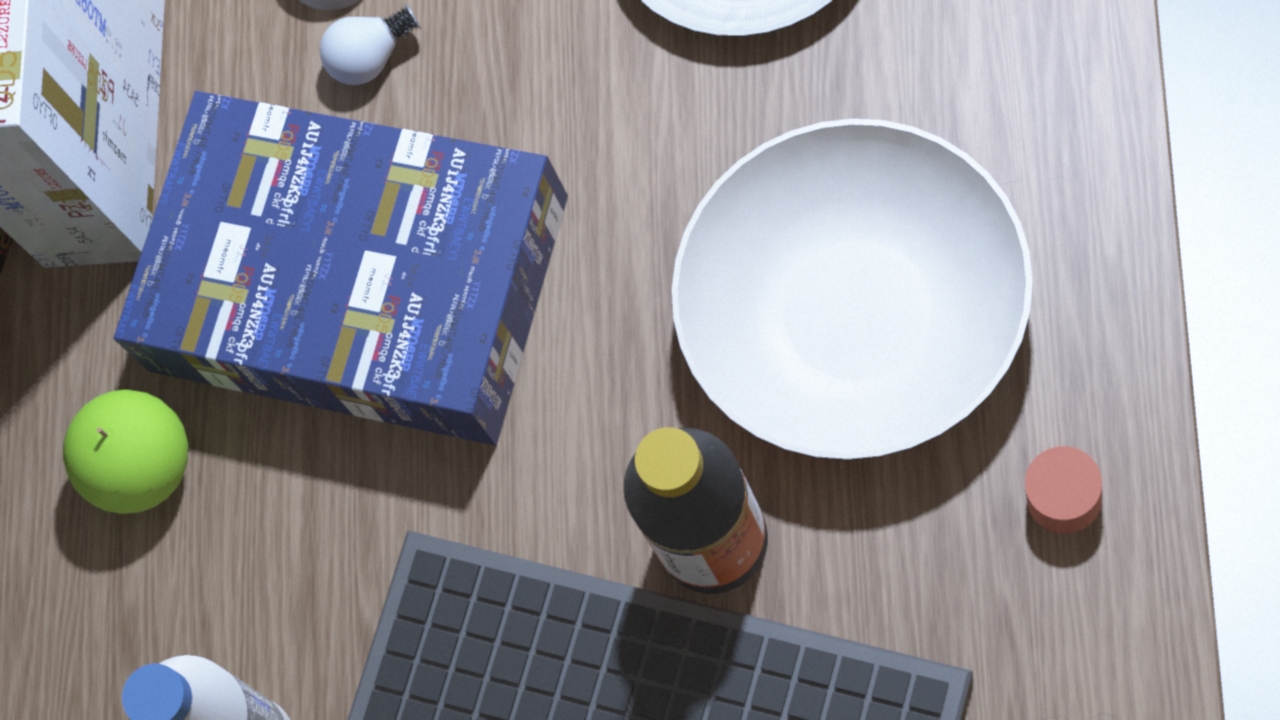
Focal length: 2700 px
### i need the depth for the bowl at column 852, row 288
1.42 meters.

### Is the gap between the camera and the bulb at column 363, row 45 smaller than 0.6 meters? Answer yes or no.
No.

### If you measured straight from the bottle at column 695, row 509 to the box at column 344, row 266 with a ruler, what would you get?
0.26 meters.

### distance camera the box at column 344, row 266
1.41 meters.

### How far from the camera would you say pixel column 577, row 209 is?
1.46 meters.

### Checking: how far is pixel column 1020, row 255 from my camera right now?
1.37 meters.

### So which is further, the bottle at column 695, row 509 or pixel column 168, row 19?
Pixel column 168, row 19.

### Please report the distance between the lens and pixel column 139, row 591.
1.43 meters.

